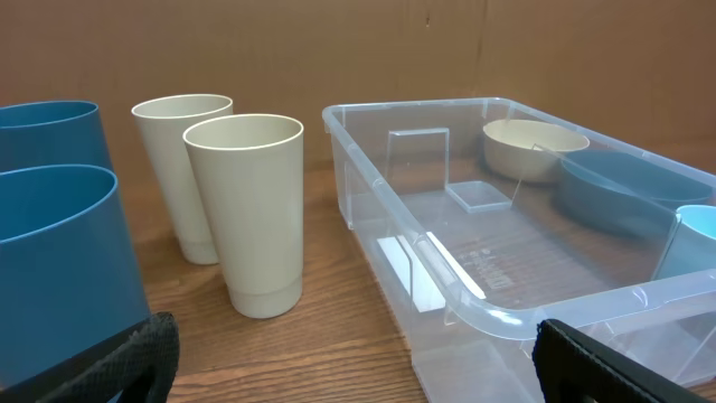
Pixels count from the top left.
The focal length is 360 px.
Depth to the brown cardboard wall at pixel (x=335, y=45), please.
=> 22 inches
Find the depth of the spot at (x=478, y=122).
=> 21 inches
Report the depth value at the spot at (x=340, y=93).
=> 23 inches
Which has the larger distance to the camera, the spot at (x=640, y=25) or the spot at (x=545, y=296)?
=> The spot at (x=640, y=25)
Camera distance of the spot at (x=583, y=63)?
=> 26 inches
What distance is the spot at (x=150, y=140) from the camera at?
=> 13 inches
What's the distance from my viewpoint to the spot at (x=56, y=113)?
=> 14 inches
Checking: how far is the spot at (x=56, y=113) from the brown cardboard wall at pixel (x=335, y=45)?
=> 14 inches
